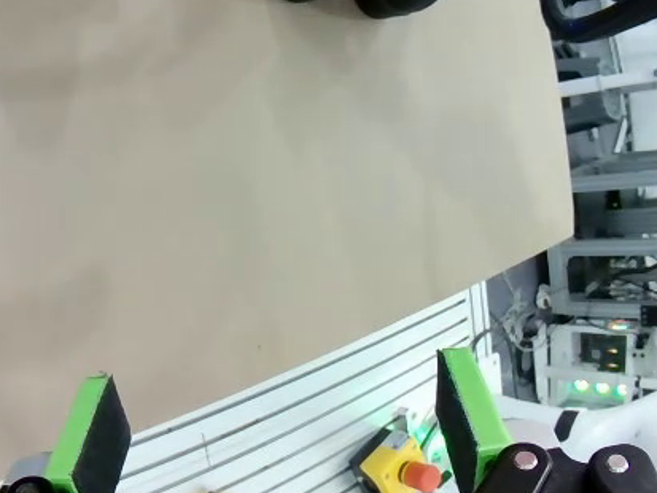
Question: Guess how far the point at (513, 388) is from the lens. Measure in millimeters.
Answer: The point at (513, 388) sits about 2458 millimeters away.

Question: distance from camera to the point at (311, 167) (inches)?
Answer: Roughly 19.1 inches.

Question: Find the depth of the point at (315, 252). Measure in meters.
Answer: 0.489 meters from the camera.

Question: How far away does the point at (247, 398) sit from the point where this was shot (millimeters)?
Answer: 611 millimeters from the camera.

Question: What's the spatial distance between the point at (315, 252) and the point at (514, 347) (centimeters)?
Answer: Somewhere around 216.3 centimeters.

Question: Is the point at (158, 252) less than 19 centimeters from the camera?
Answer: No

